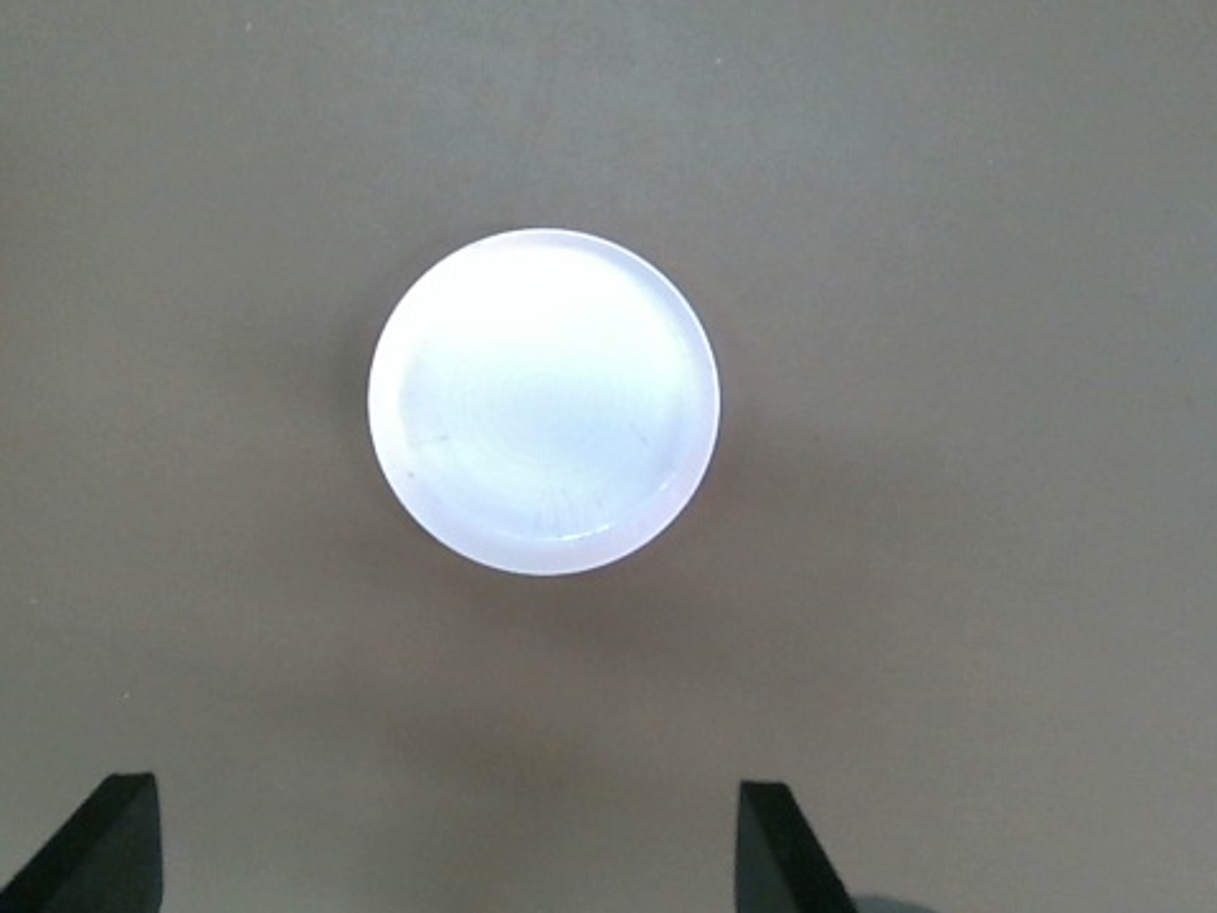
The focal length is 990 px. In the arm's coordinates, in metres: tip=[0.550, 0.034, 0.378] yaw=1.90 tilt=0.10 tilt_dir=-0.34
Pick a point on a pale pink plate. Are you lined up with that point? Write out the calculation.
Pale pink plate: pixel (543, 404)
Spot straight below the gripper: (540, 420)
Gap right in the image ≈ 0.002 m
Gap up in the image ≈ 0.010 m
Image right, in the arm's axes = (cos(yaw), sin(yaw)) = (cos(1.90), sin(1.90)) = (-0.323, 0.946)
Image up, in the arm's axes = (-sin(yaw), cos(yaw)) = (-0.946, -0.323)
Move = gap right * image right + gap up * image up = 0.002 * (-0.323, 0.946) + 0.010 * (-0.946, -0.323) = (-0.010, -0.001) m
Target = tip + move = (0.550, 0.034) + (-0.010, -0.001) = (0.540, 0.033) m
Length of the move = sqrt((-0.010)^2 + (-0.001)^2) = 0.010 m
Lined up (within 0.02 m)? 0.010 < 0.02, so yes
